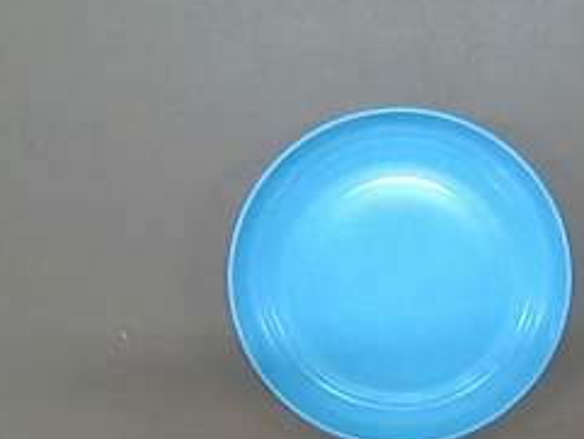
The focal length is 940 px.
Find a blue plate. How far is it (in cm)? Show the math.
Position in the image: (403, 255)
Edge pixels: (228, 276), (570, 276)
Size in the image = 570 - 228 = 342 px
Physical size ~ 19.7 cm
Distance = focal length * physical size / size in the image = 940 * 19.7 / 342 = 54.1 cm
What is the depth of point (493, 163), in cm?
53.8
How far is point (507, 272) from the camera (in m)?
0.556
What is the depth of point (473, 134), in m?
0.529
